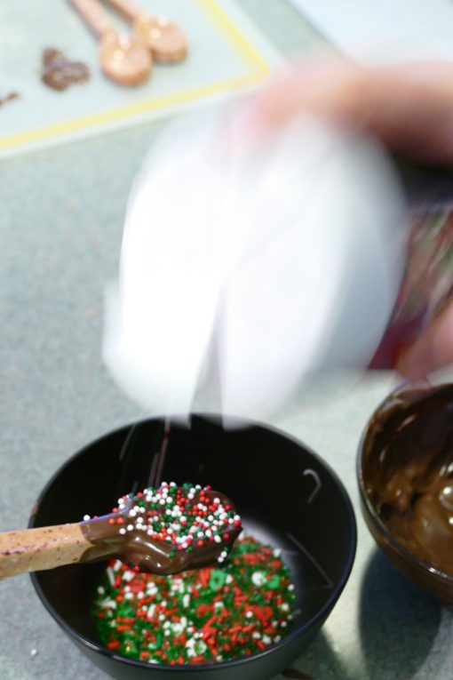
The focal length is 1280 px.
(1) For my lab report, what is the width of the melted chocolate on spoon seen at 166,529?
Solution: About 32 mm.
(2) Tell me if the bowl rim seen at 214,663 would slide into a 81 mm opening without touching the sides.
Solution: No.
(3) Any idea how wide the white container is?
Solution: About 90 mm.
